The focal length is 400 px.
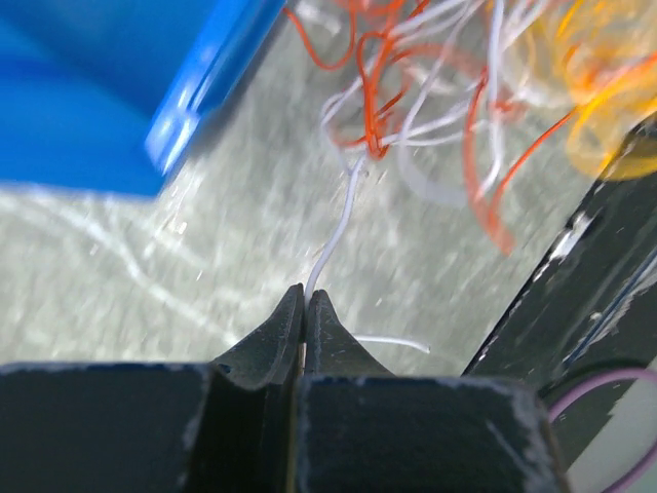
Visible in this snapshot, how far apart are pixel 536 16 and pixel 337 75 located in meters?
0.102

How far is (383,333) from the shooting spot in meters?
0.257

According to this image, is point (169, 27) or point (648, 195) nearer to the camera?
point (169, 27)

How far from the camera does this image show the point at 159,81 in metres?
0.189

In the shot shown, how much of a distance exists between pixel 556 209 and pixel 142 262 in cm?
24.2

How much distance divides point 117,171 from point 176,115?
0.095 feet

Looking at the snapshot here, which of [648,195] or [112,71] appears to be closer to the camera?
[112,71]

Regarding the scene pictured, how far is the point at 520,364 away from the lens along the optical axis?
274 millimetres

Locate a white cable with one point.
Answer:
(344, 216)

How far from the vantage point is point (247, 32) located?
5.82 inches

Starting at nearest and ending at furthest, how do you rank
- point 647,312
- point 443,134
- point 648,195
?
1. point 443,134
2. point 648,195
3. point 647,312

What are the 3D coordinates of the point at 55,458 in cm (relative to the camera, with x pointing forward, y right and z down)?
(2.9, -2.0, 1.6)

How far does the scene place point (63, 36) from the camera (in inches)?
7.02

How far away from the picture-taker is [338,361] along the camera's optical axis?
0.082 m

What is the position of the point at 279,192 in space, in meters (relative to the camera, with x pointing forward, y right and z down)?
(0.217, -0.025, -0.030)

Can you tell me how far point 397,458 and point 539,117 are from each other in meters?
0.231

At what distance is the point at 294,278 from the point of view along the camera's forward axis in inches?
9.33

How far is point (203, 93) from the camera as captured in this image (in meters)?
0.145
